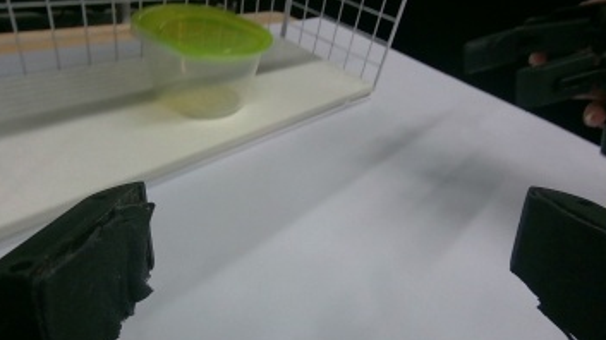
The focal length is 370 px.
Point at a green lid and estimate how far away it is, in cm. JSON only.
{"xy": [206, 33], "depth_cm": 30.9}
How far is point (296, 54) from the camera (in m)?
0.46
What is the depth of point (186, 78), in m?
0.28
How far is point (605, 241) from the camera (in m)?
0.07
